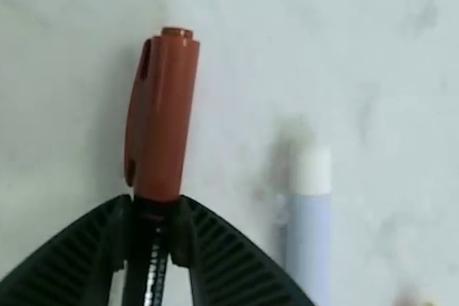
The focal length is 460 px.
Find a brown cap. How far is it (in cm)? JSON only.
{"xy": [161, 98], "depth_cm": 12.2}
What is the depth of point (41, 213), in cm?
14.2
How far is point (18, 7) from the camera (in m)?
0.132
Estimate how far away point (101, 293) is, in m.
0.105
